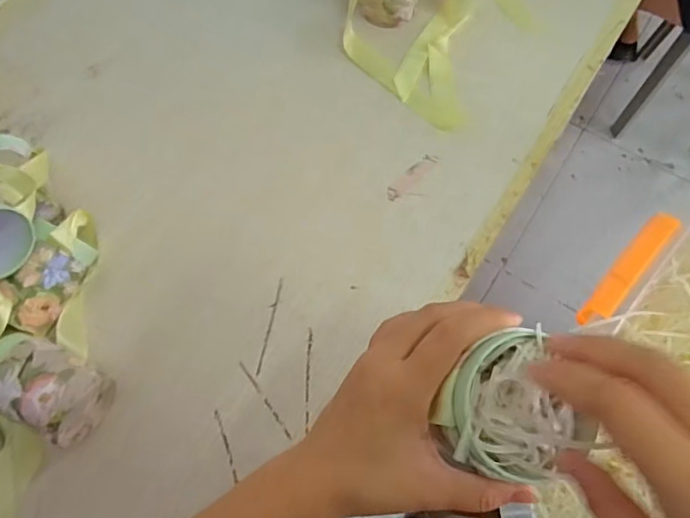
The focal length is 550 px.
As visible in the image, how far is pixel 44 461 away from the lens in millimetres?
549

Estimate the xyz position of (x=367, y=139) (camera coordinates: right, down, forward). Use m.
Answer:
(0.027, -0.137, 0.634)

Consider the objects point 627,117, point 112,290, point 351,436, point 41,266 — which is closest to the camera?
point 351,436

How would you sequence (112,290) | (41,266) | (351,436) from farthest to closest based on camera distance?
(112,290) > (41,266) > (351,436)

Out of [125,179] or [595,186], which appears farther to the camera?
[595,186]

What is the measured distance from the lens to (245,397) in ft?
1.811

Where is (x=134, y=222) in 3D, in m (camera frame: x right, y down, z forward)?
(-0.223, -0.039, 0.609)

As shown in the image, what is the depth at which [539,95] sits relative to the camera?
624 mm

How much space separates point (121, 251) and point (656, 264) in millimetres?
520

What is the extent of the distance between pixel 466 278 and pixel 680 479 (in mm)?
399

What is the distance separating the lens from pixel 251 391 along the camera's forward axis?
554mm

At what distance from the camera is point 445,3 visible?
673mm

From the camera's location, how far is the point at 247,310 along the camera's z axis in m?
0.577

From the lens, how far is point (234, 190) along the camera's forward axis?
2.035ft

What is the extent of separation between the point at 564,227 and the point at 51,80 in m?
1.105

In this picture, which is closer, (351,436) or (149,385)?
(351,436)

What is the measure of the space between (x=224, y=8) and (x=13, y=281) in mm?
425

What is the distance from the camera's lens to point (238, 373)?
1.836 feet

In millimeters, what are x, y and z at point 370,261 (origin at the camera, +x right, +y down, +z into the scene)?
(28, 2, 577)

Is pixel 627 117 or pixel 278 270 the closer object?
pixel 278 270

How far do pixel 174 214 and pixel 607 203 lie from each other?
108.1cm

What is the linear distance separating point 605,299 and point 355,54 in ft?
1.324

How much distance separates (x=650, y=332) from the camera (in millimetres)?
466
